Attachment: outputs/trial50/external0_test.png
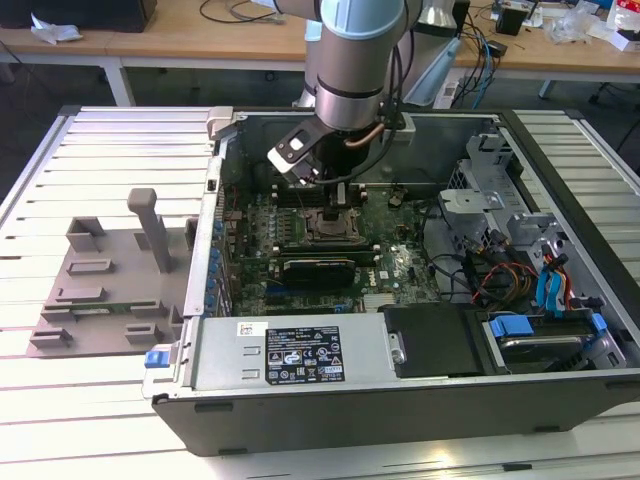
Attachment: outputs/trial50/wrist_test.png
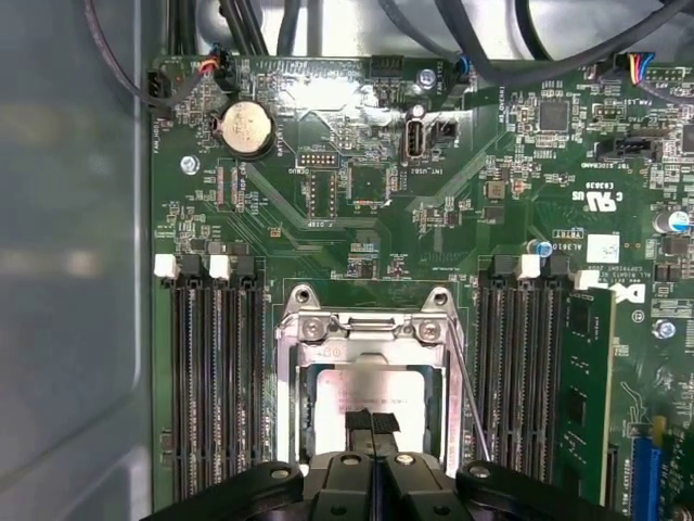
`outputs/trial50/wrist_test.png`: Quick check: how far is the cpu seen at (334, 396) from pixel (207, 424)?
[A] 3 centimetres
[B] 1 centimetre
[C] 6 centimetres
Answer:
[C] 6 centimetres
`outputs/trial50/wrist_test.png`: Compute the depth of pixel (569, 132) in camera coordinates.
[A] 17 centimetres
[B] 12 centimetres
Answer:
[A] 17 centimetres
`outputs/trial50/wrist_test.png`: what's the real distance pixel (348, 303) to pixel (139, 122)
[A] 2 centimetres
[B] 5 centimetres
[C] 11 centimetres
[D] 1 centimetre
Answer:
[C] 11 centimetres
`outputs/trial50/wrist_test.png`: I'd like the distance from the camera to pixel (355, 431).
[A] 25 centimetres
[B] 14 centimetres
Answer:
[B] 14 centimetres
